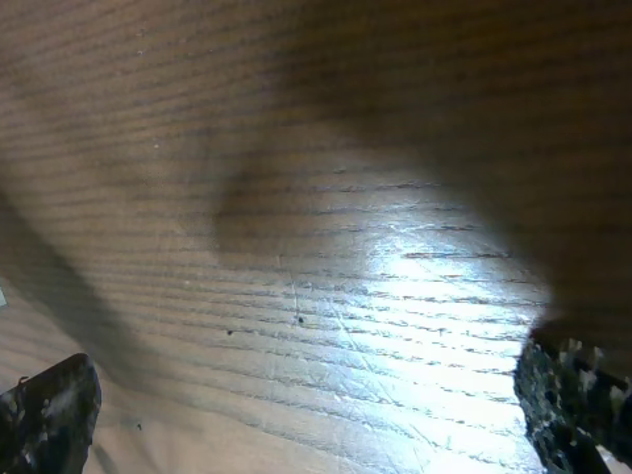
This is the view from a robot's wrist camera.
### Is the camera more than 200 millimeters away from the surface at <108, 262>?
no

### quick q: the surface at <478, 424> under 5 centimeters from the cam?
no

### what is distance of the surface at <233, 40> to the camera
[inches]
Estimated at 3.8 inches.

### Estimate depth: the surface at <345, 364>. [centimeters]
About 11.6 centimeters from the camera.

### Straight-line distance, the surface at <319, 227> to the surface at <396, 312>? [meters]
Looks like 0.028 meters.

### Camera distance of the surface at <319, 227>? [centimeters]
That's 10.4 centimeters.

